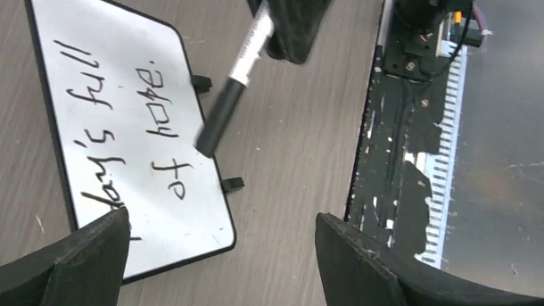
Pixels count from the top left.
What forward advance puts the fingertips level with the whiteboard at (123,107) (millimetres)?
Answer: 218
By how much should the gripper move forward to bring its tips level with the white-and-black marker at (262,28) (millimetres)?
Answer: 100
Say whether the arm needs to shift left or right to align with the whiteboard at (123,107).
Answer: left
